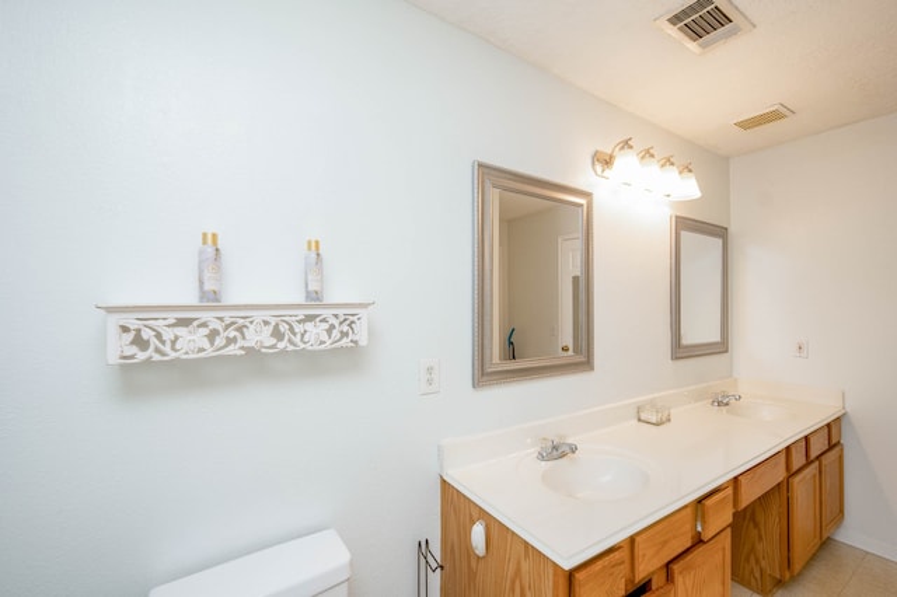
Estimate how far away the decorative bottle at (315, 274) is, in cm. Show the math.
Opposite edges: (313, 238), (313, 302)
Physical span ≈ 17.6 cm
Span in pixels = 302 - 238 = 64 px
Focal length ≈ 390 px
Depth = focal length * physical span / span in pixels = 390 * 17.6 / 64 = 107.3 cm
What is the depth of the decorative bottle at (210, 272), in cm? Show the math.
Opposite edges: (210, 232), (210, 303)
Physical span ≈ 17.2 cm
Span in pixels = 303 - 232 = 71 px
Depth = focal length * physical span / span in pixels = 390 * 17.2 / 71 = 94.5 cm
